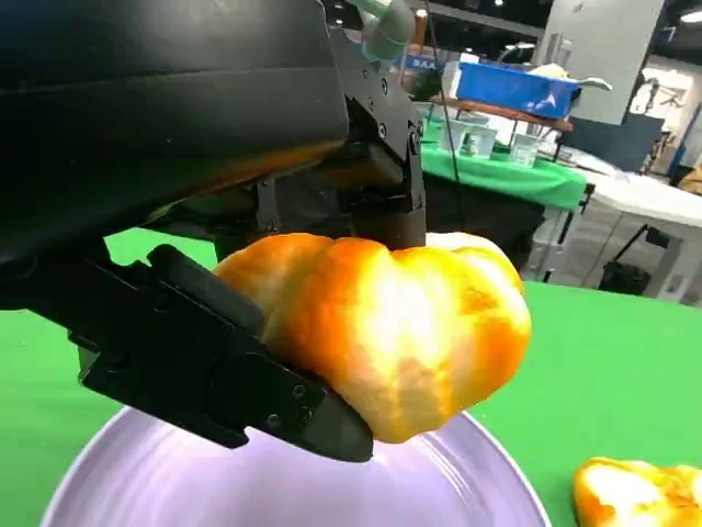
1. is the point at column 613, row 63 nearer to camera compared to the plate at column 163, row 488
no
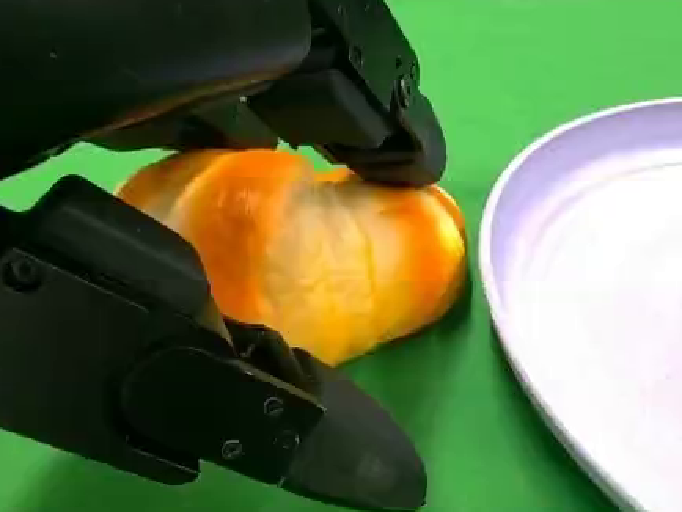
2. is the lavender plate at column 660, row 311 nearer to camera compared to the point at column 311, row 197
no
